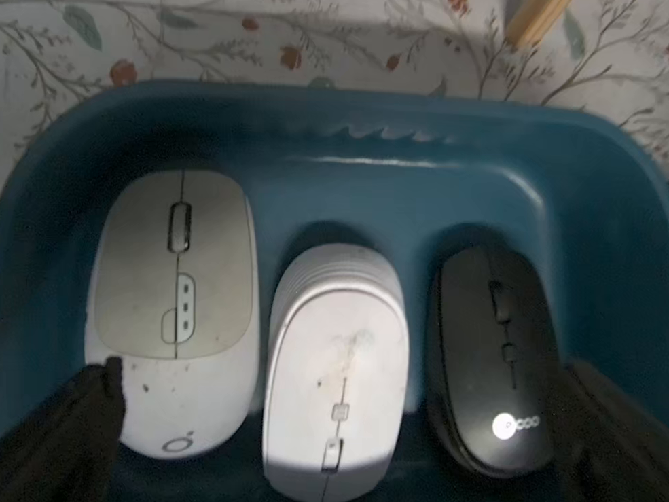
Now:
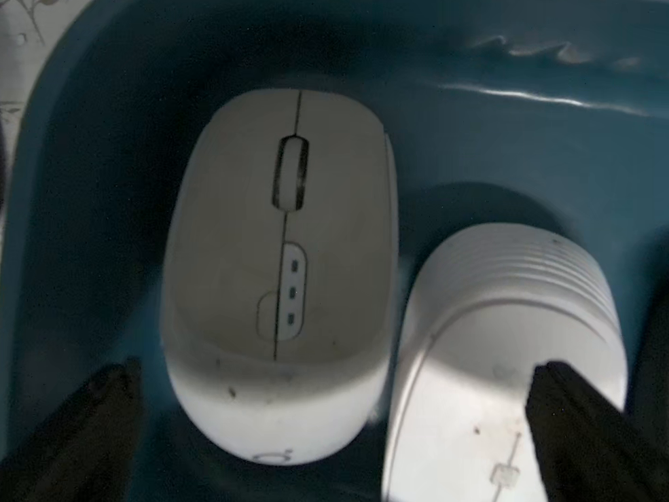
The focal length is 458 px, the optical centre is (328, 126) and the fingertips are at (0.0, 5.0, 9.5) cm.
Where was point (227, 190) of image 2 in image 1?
[134, 244]
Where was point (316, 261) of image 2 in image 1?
[201, 283]
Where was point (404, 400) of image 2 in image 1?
[272, 374]
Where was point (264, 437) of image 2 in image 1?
[172, 420]
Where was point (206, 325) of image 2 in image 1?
[123, 342]
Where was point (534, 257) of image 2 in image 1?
[346, 261]
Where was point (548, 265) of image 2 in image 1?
[355, 265]
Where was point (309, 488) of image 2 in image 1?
[208, 470]
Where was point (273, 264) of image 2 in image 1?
[170, 290]
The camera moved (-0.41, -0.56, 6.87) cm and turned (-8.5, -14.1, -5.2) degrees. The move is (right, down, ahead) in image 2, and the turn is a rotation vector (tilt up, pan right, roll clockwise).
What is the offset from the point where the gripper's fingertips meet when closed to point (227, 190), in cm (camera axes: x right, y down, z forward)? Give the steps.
In image 1: (134, 244)
Lens distortion: small, but non-square pixels can throw off triangulation
Depth ≈ 11.7 cm
Right of the camera = (x − centre x) × depth ÷ focal length = (227 − 328) × 11.7 ÷ 458 = -2.6 cm
Down from the camera = (y − centre y) × depth ÷ focal length = (190 − 126) × 11.7 ÷ 458 = 1.6 cm
Offset = (right, down, depth) − fingertips = (-2.6, 1.6, 11.7) − (0.0, 5.0, 9.5) = (-2.6, -3.4, 2.2) cm
If I closed now, would that point be between the fingertips? no
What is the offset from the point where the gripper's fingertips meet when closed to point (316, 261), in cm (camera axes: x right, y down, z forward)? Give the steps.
In image 1: (201, 283)
Lens distortion: small, but non-square pixels can throw off triangulation
Depth ≈ 11.5 cm
Right of the camera ≈ -0.3 cm
Down from the camera ≈ 3.2 cm
Offset = (right, down, depth) − fingertips = (-0.3, 3.2, 11.5) − (0.0, 5.0, 9.5) = (-0.3, -1.8, 2.0) cm
If I closed now, would that point be between the fingertips? no
